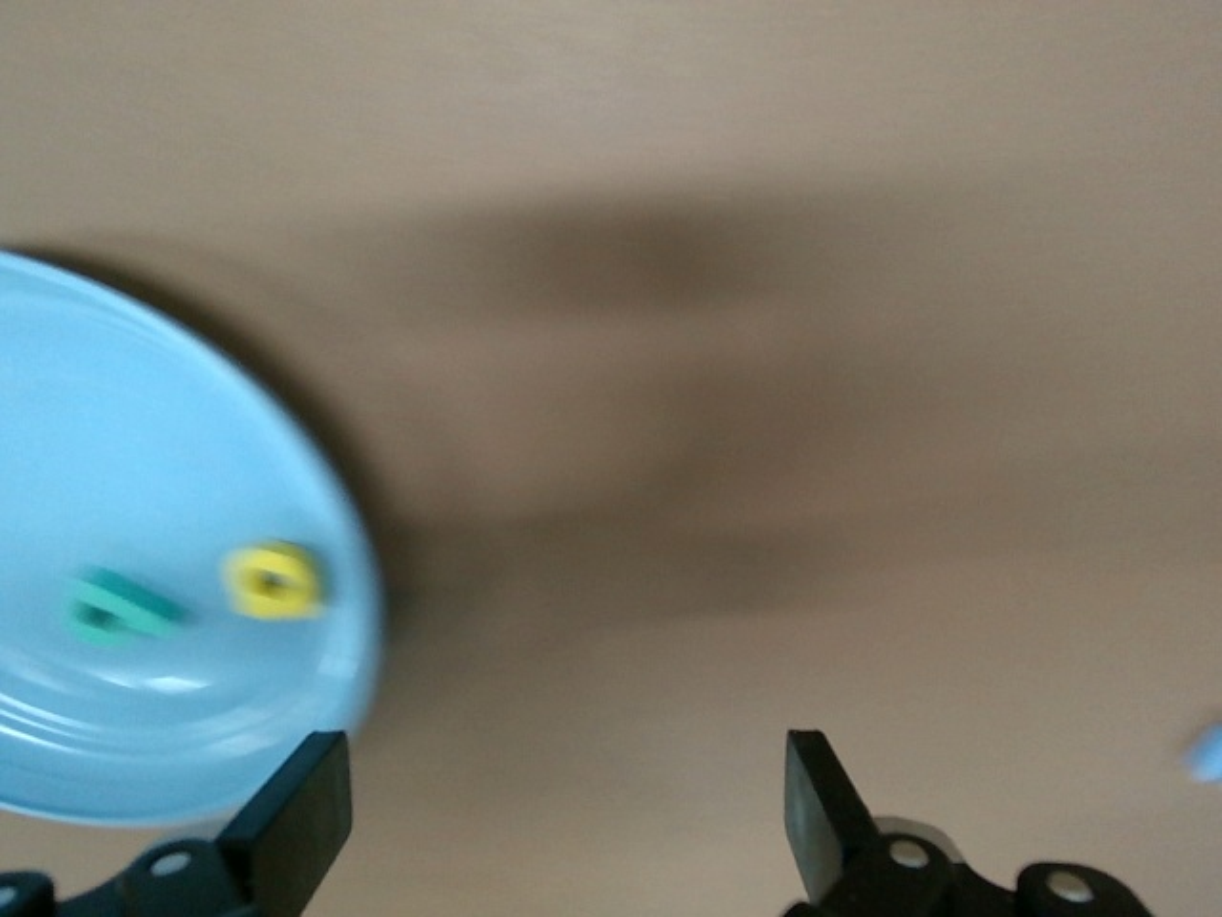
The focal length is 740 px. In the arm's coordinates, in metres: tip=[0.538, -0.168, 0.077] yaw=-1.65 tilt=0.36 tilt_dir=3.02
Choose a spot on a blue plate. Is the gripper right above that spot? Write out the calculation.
Blue plate: pixel (155, 472)
Where the gripper would land: (588, 543)
Offset right in the image: about -0.134 m
Offset up in the image: about 0.029 m
Image right, in the arm's axes = (cos(yaw), sin(yaw)) = (cos(-1.65), sin(-1.65)) = (-0.079, -0.997)
Image up, in the arm's axes = (-sin(yaw), cos(yaw)) = (0.997, -0.079)
Move = offset right * image right + offset up * image up = -0.134 * (-0.079, -0.997) + 0.029 * (0.997, -0.079) = (0.039, 0.131) m
Target = tip + move = (0.538, -0.168) + (0.039, 0.131) = (0.577, -0.037) m
Distance to move = sqrt(0.039^2 + 0.131^2) = 0.137 m
Lined up (within 0.02 m)? 0.137 >= 0.02, so no
